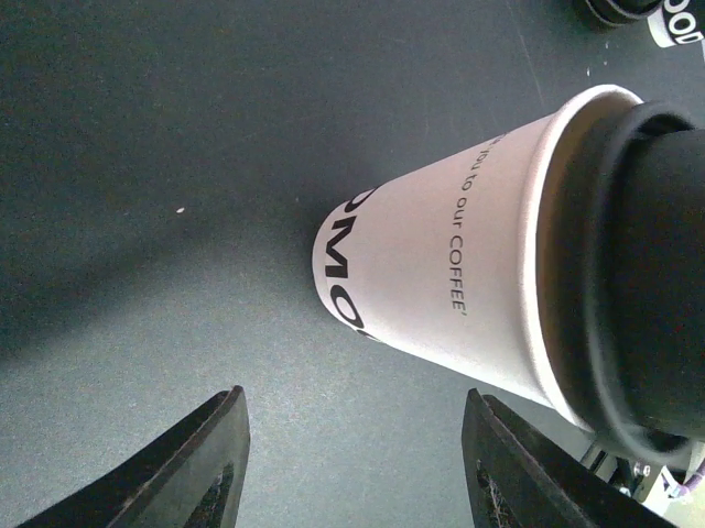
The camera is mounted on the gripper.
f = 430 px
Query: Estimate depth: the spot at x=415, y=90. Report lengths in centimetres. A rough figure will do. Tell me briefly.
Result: The depth is 22 cm.
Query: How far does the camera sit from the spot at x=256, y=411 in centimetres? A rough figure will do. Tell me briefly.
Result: The depth is 17 cm.
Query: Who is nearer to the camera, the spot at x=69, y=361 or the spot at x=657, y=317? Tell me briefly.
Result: The spot at x=657, y=317 sits closer.
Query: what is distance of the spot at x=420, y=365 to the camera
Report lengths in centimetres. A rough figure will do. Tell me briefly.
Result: 22 cm.
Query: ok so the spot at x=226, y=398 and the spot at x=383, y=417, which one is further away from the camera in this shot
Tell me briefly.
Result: The spot at x=383, y=417 is further.
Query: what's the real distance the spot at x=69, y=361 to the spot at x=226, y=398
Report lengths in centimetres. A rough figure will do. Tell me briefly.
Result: Just about 8 cm.
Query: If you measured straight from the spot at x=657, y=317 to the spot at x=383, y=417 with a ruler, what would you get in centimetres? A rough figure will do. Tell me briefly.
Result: It's about 15 cm.
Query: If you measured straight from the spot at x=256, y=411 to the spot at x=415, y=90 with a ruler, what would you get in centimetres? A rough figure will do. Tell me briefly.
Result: Around 17 cm, point to point.
